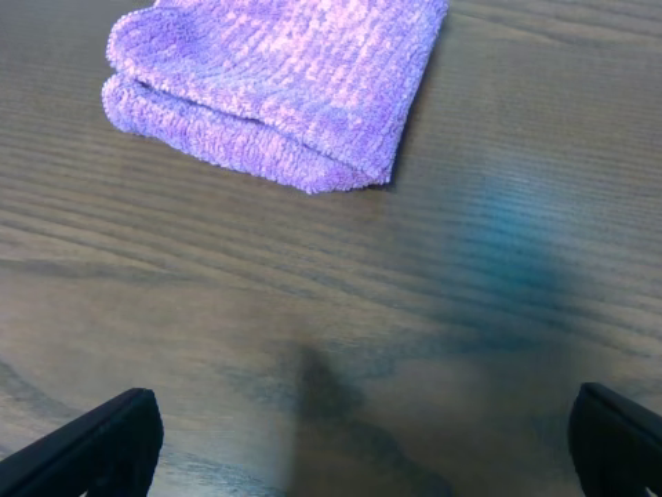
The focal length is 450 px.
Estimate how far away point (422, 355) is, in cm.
17.9
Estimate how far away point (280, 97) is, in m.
0.206
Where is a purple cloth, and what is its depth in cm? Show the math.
Location: (268, 83)
Opposite edges: (102, 96), (413, 96)
Span in the image = 413 − 102 = 311 px
Actual span ≈ 15.2 cm
Depth = focal length × actual span ÷ span in the image = 450 × 15.2 ÷ 311 = 22.0 cm
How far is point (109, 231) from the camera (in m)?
0.213
